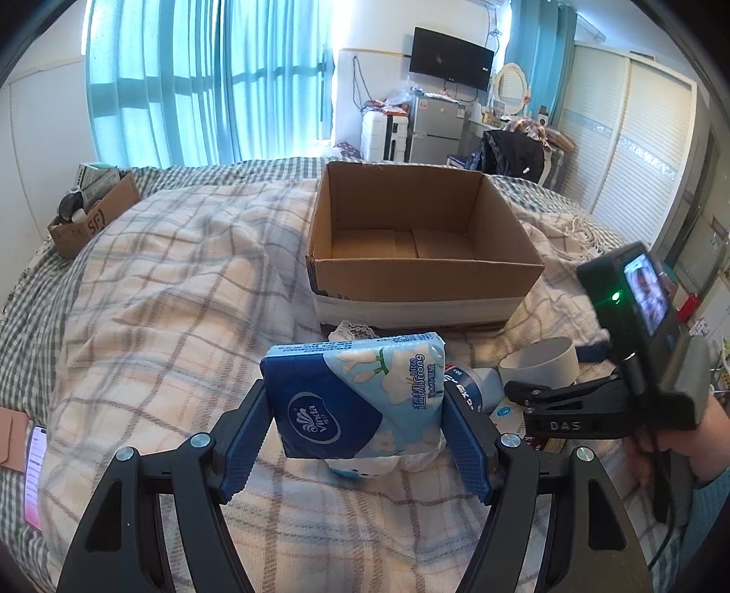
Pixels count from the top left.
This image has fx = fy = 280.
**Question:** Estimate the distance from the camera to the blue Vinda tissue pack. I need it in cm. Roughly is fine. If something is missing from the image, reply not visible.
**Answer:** 10

